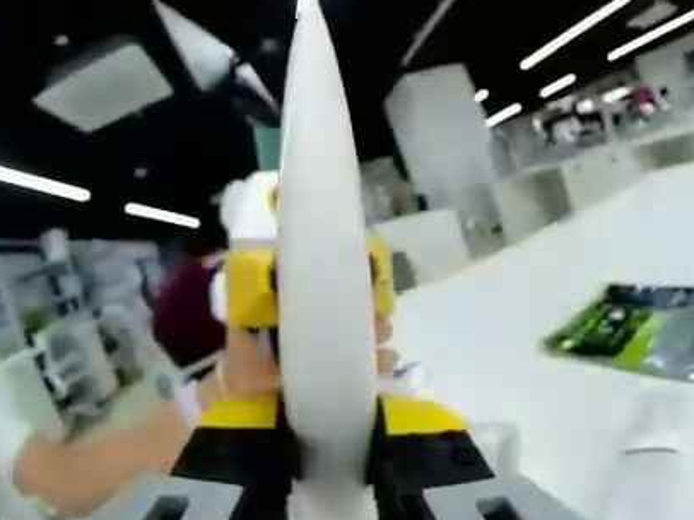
Distance from camera: which is greater, the spot at x=605, y=319 or the spot at x=426, y=154?
Answer:
the spot at x=426, y=154
As seen in the photo, which lies farther from the camera: the spot at x=541, y=464 or the spot at x=294, y=226?
Answer:
the spot at x=541, y=464
Report the depth value at the spot at x=428, y=124.
Answer:
about 4478 mm
Is the spot at x=214, y=425 nearer the camera than the spot at x=515, y=305, or is it the reverse?
Answer:
the spot at x=214, y=425
How far off is the spot at x=541, y=464 from the spot at x=214, y=425?
Answer:
about 164 mm
Distance from the spot at x=294, y=226 to the spot at x=426, y=154?
Answer:
about 4726 mm
Not the pixel distance, the real one: how far is the spot at x=428, y=124 from the spot at x=515, y=305?
Answer:
about 4583 mm
